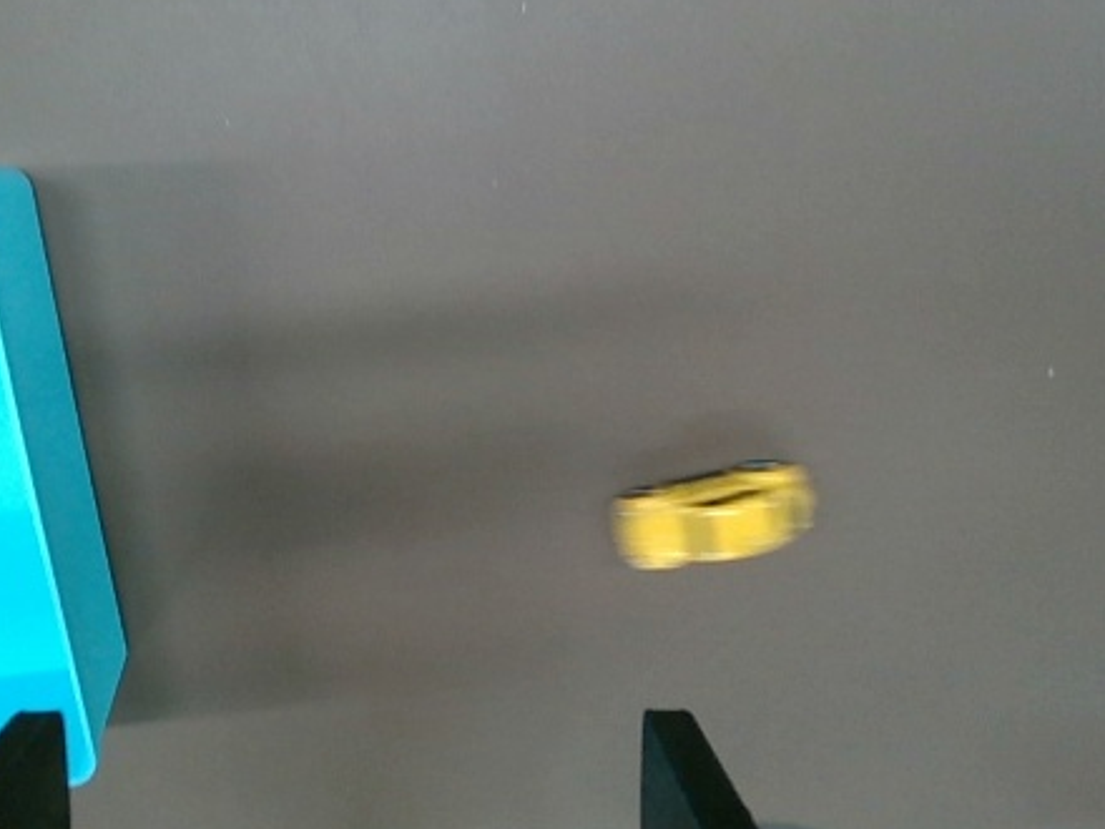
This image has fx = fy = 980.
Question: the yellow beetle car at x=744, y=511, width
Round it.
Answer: That'd be about 5 centimeters.

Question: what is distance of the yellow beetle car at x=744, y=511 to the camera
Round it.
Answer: About 55 centimeters.

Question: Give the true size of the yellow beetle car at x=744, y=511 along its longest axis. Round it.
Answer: 12 centimeters.

